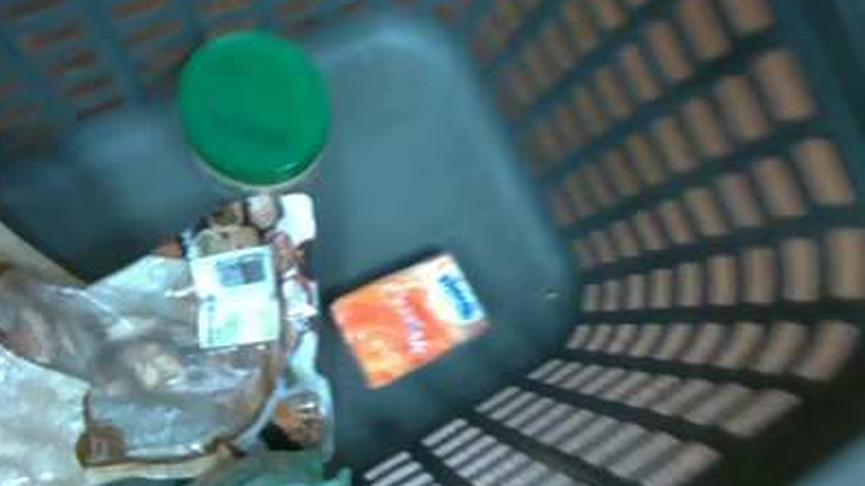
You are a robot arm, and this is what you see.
1. I'd like to know the width of the smooth green plastic lid. Tell me briefly.
Looks like 2.5 inches.
2. Quick one: is the white barcode label at (231, 274) under 2 inches wide? Answer yes or no.
yes
3. Distance of the basket from the lens? Tell me briefly.
Looks like 12.4 inches.
